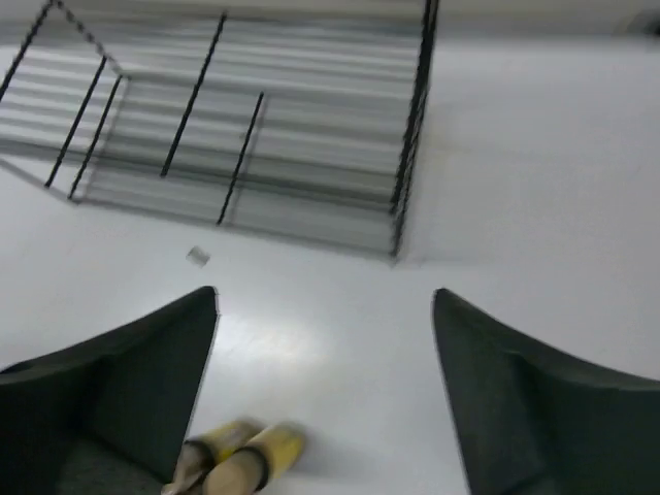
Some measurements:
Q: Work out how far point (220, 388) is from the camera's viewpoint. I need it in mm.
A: Roughly 436 mm.
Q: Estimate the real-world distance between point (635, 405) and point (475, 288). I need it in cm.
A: Somewhere around 40.0 cm.
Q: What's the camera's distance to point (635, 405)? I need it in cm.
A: Looks like 4.7 cm.
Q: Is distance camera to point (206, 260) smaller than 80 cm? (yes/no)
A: yes
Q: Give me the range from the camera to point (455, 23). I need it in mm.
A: It's roughly 539 mm from the lens.
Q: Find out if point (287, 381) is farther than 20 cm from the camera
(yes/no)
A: yes
